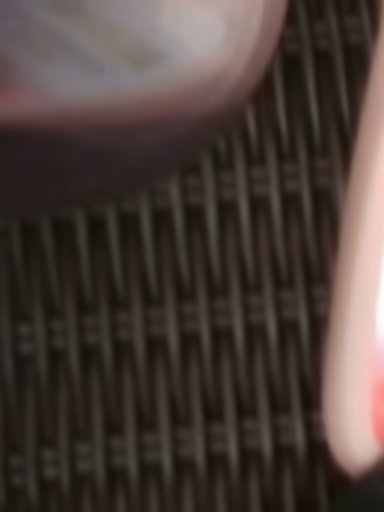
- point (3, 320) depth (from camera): 256 millimeters
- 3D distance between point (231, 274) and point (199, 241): 10 millimeters
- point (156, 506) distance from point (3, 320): 50 millimeters
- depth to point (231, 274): 252 millimeters
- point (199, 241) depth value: 253 millimeters
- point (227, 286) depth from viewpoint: 252 millimeters
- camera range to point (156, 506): 251 millimeters
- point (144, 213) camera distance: 254 millimeters
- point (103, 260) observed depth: 255 millimeters
